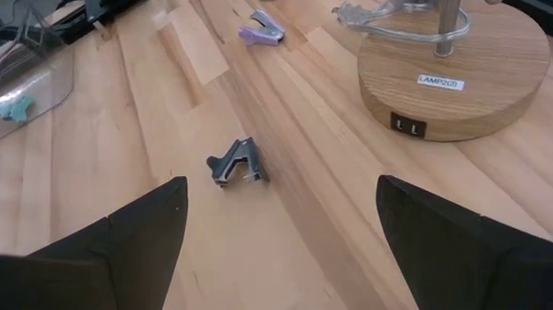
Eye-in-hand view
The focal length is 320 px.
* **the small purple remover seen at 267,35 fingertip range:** 31.6 cm
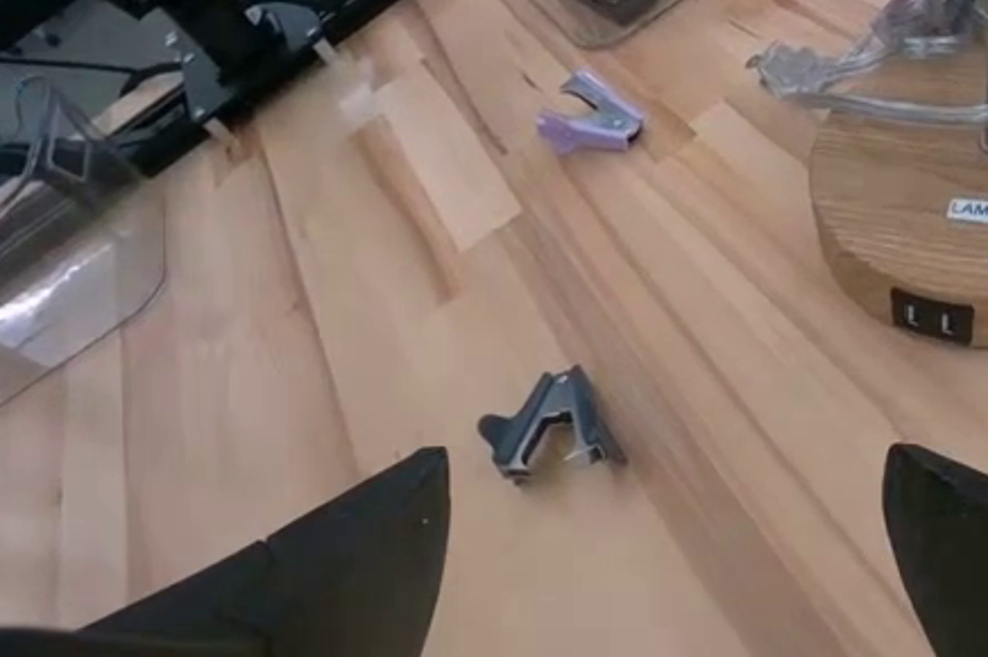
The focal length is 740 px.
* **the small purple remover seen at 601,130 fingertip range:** 31.6 cm
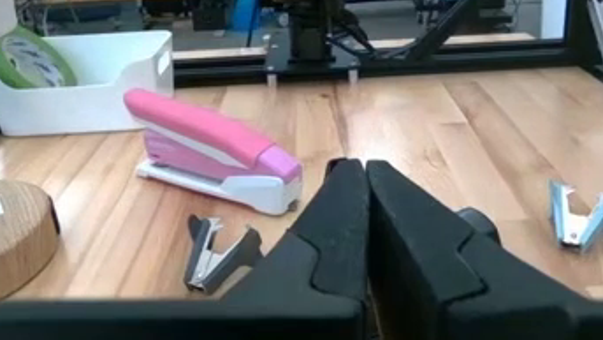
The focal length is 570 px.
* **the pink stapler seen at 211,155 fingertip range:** 37.8 cm
